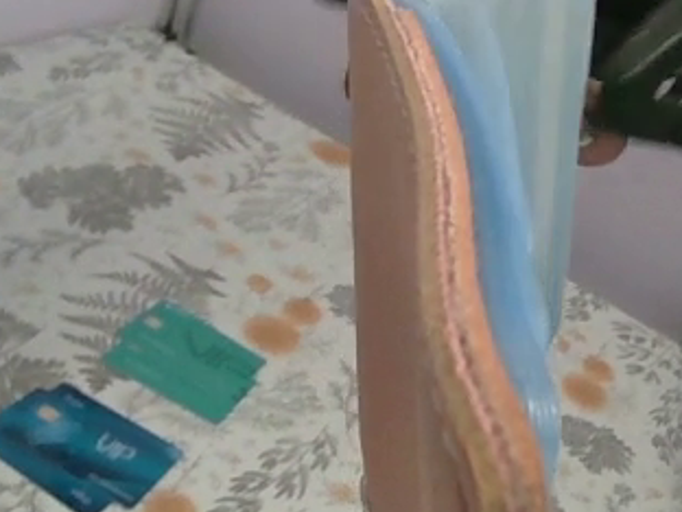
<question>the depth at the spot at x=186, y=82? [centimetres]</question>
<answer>about 94.5 centimeters</answer>
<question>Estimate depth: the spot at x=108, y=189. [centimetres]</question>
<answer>about 75.7 centimeters</answer>
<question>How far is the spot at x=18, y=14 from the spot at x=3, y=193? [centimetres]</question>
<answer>about 24.7 centimeters</answer>
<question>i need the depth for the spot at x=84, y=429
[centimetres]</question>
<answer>about 55.7 centimeters</answer>
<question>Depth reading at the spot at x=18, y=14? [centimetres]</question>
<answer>about 88.2 centimeters</answer>
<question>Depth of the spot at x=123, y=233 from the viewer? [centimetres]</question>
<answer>about 71.9 centimeters</answer>
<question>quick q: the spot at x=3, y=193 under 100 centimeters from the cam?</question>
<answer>yes</answer>
